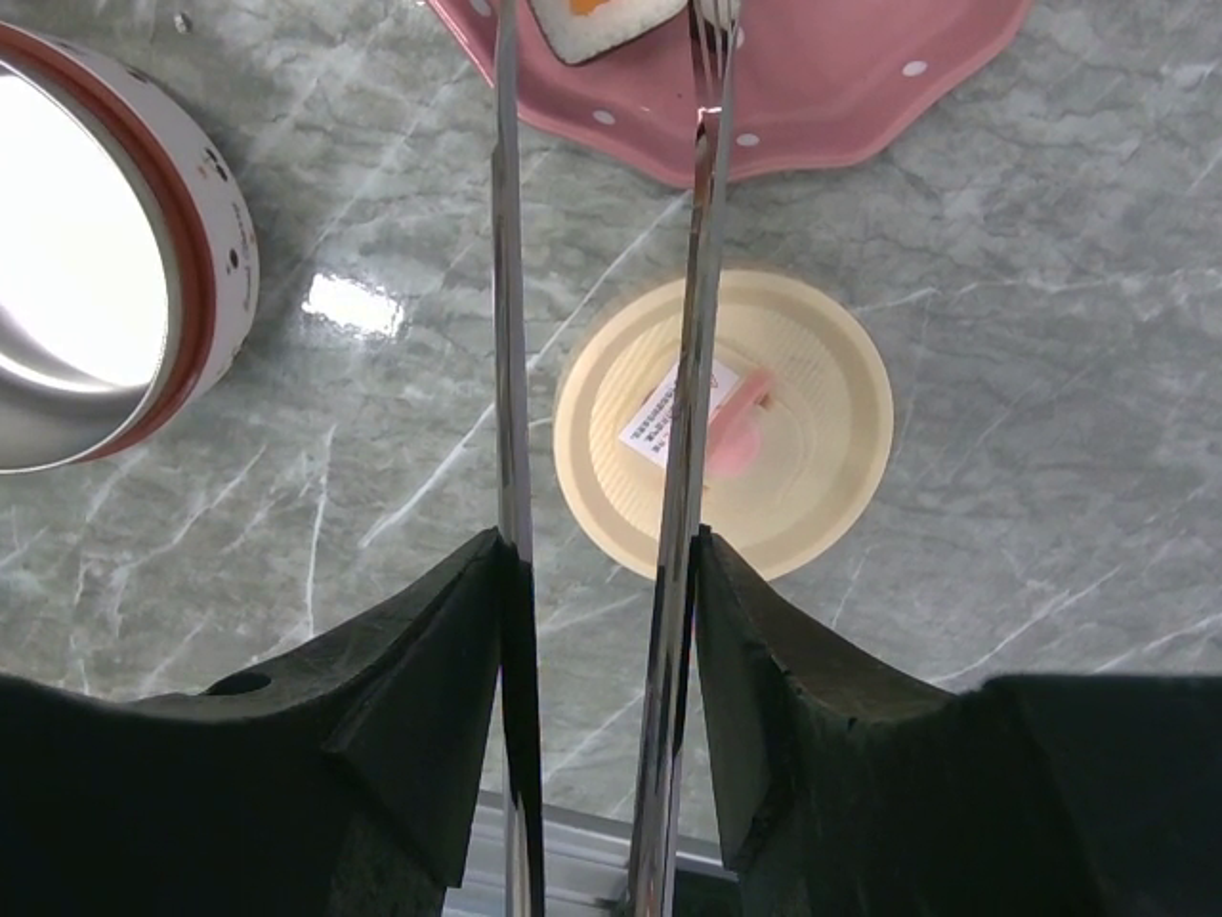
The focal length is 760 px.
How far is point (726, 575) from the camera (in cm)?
11.6
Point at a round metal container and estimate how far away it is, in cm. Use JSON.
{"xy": [128, 258], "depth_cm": 23.2}
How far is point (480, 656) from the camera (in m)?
0.122
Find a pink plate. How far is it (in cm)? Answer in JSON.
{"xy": [837, 75], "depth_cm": 22.1}
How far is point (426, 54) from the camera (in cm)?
22.1
